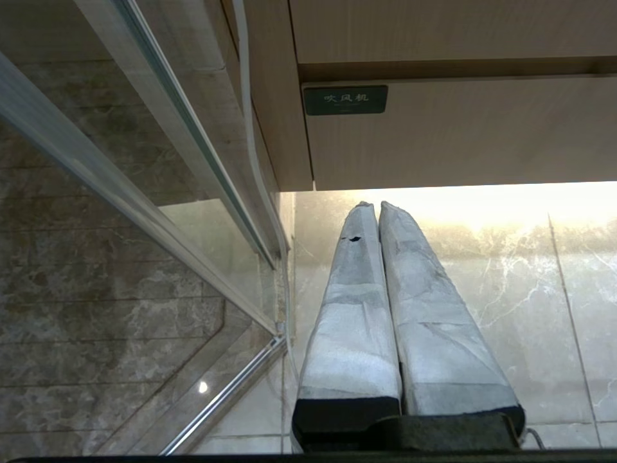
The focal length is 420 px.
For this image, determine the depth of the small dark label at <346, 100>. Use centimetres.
46.7 centimetres

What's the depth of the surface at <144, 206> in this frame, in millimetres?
271 millimetres

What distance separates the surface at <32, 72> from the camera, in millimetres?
181 millimetres

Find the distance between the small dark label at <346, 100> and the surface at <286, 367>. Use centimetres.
54.4 centimetres

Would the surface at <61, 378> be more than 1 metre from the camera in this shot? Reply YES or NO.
NO

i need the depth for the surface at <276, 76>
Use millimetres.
435 millimetres

